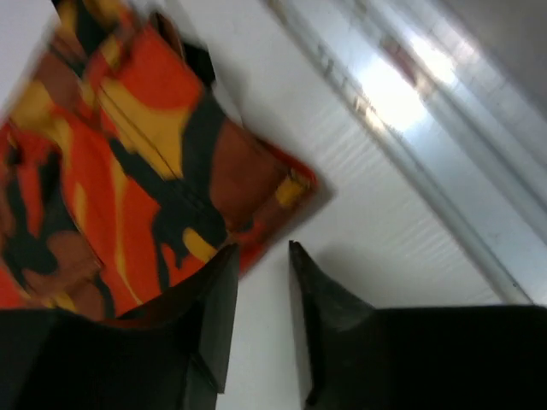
Where is the metal strip at (444, 163) left-right relative to the gripper fingers, and how far? (in millimetres) Reply in plain English. The lateral move that lines the hand up with the metal strip at (444, 163) is 79 millimetres to the right.
whats the distance to the trousers at (128, 153) from the gripper fingers
(in millimetres) Reply in plain English. The trousers at (128, 153) lie roughly 87 millimetres from the fingertips.
How far ahead, along the approach direction, is the metal strip at (444, 163) from the gripper fingers? (in millimetres) Reply in plain English. The forward distance from the fingertips along the tool axis to the metal strip at (444, 163) is 26 millimetres.
